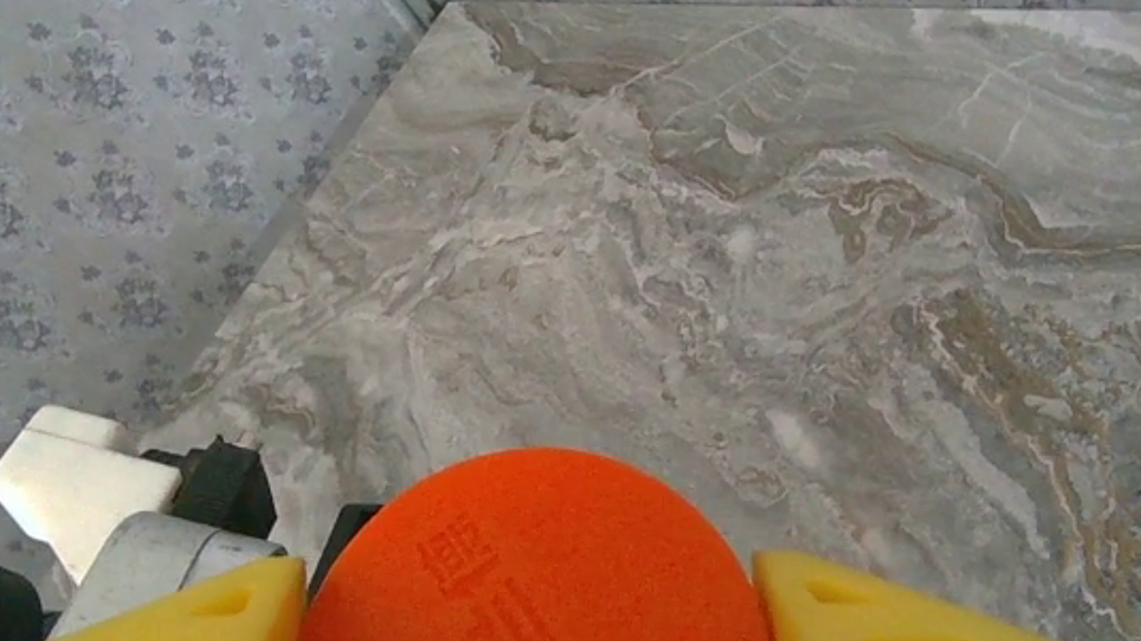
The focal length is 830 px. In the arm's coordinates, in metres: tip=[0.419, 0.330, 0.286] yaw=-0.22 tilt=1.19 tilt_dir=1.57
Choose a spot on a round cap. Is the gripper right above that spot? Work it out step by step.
Round cap: at (537, 616)
Where the gripper would land: (527, 601)
Offset right in the picture: about 0.007 m
Offset up in the picture: about -0.007 m
Picture right, in the arm's axes = (cos(yaw), sin(yaw)) = (cos(-0.22), sin(-0.22)) = (0.976, -0.218)
Picture up, in the arm's axes = (-sin(yaw), cos(yaw)) = (0.218, 0.976)
Move = offset right * picture right + offset up * picture up = 0.007 * (0.976, -0.218) + (-0.007) * (0.218, 0.976) = (0.005, -0.008) m
Goal = tip + move = (0.419, 0.330) + (0.005, -0.008) = (0.424, 0.322) m
Length of the move = sqrt(0.005^2 + (-0.008)^2) = 0.009 m
Lined up (within 0.02 m)? 0.009 < 0.02, so yes
